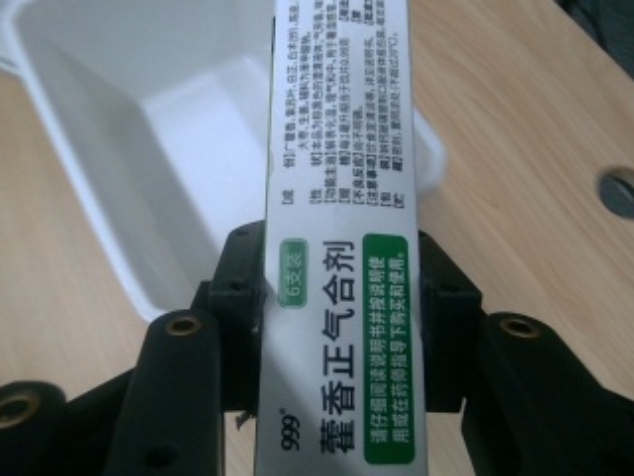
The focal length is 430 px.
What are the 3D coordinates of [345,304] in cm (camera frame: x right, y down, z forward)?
(0.5, 1.2, 7.9)

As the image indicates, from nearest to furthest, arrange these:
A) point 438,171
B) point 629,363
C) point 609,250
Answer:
point 438,171 < point 629,363 < point 609,250

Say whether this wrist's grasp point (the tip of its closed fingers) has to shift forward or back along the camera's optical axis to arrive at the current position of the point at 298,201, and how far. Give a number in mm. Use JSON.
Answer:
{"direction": "back", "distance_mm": 29}

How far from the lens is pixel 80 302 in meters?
0.320

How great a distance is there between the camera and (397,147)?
8.8cm

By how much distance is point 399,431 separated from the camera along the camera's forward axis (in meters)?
0.074

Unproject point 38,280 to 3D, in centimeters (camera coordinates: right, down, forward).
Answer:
(-22.0, 3.4, 32.3)

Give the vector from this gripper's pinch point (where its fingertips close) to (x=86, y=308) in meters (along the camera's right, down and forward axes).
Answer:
(-0.178, 0.048, 0.206)

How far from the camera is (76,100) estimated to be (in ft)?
0.953

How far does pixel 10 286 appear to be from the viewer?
0.320 m

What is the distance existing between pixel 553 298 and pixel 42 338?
392 millimetres

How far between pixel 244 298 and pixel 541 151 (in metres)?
0.383

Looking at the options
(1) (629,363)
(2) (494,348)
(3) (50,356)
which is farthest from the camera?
(1) (629,363)

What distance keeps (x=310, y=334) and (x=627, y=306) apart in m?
0.361

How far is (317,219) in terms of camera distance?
0.271ft

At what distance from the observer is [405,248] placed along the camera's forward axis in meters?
0.083

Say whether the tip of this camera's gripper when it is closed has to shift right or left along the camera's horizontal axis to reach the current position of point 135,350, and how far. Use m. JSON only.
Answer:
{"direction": "left", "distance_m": 0.135}

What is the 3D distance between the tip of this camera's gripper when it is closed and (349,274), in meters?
0.033

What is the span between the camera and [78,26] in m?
0.287

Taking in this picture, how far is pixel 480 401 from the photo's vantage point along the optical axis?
74 mm

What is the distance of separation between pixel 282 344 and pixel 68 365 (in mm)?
299

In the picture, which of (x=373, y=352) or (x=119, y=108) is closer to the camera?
(x=373, y=352)

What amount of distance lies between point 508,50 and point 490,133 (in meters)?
0.095

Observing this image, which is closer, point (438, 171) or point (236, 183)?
point (438, 171)

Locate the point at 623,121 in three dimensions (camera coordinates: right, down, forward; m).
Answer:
(0.270, -0.103, 0.401)

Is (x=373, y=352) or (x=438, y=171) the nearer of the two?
(x=373, y=352)

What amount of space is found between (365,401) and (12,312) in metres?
0.343
